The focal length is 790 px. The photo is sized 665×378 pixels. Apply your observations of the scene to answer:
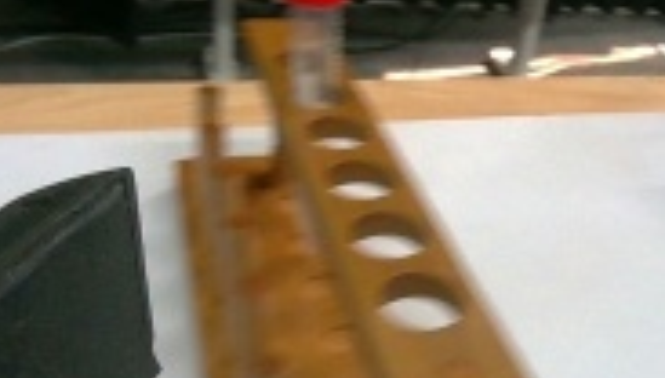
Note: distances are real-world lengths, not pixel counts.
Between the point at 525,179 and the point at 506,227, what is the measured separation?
50mm

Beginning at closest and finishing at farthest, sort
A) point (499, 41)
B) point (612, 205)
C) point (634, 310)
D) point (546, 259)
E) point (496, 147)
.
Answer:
point (634, 310) < point (546, 259) < point (612, 205) < point (496, 147) < point (499, 41)

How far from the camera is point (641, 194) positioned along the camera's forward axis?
1.402ft

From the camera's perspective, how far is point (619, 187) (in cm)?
43.0

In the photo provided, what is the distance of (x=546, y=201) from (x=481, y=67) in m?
1.705

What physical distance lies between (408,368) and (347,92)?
145mm

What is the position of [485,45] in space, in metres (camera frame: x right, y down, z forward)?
(0.434, -0.406, 2.190)

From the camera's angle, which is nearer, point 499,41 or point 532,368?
point 532,368

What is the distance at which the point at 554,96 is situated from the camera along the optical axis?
57.1 cm

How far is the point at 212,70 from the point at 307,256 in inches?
61.16

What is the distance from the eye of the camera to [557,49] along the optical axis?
7.249 feet

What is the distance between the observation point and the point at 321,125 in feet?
0.956

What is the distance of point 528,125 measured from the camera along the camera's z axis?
486mm

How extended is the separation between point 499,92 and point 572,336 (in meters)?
0.275

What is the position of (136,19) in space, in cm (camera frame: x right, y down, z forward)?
(-38.9, -34.4, 167.5)

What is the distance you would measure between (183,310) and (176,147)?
0.127 metres

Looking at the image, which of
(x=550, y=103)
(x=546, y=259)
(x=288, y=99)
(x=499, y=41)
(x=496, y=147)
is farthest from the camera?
(x=499, y=41)

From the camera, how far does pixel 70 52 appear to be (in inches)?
75.56

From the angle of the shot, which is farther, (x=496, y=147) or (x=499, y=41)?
(x=499, y=41)

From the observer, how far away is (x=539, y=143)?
466 mm

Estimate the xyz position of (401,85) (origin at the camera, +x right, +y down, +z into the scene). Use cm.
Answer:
(5.1, -7.4, 56.2)

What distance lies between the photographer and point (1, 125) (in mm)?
471
